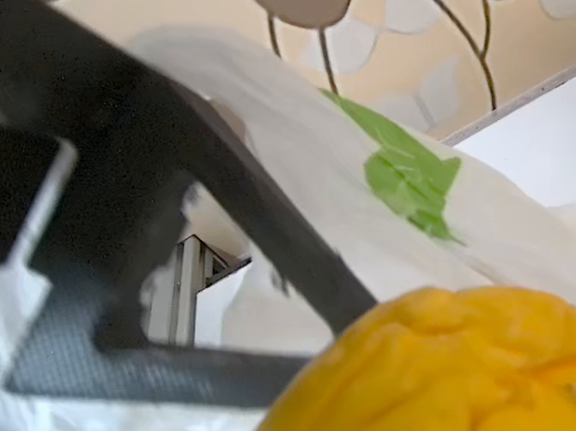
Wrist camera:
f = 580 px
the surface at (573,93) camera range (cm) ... 43.8
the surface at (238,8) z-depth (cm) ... 49.8
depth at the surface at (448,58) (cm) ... 52.2
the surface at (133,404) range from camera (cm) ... 13.2
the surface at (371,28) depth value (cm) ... 50.7
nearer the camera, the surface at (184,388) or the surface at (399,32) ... surface at (184,388)
